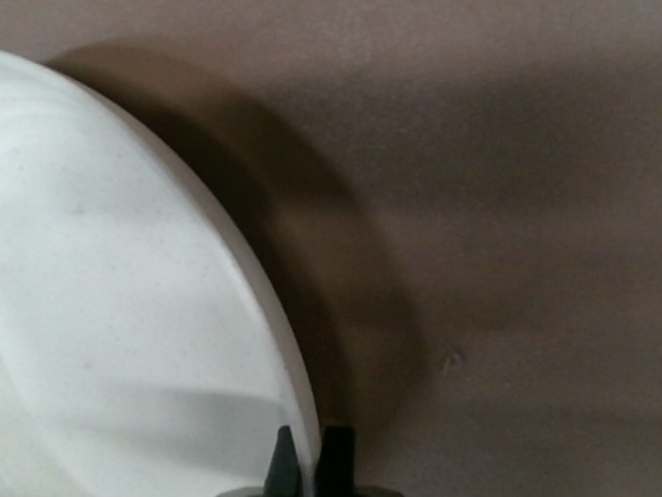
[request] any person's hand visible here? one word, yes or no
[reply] No
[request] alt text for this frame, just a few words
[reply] White dish on a brown surface
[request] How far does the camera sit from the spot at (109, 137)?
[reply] As far as I can tell, the spot at (109, 137) is 17.3 cm from the camera.
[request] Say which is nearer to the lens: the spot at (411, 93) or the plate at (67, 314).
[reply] Of the spot at (411, 93) and the plate at (67, 314), the one in front from the camera's view is the spot at (411, 93).
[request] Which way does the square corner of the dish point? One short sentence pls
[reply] The dish has no square corner in view; its visible rim is curved.
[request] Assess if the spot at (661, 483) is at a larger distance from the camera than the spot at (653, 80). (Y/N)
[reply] Y
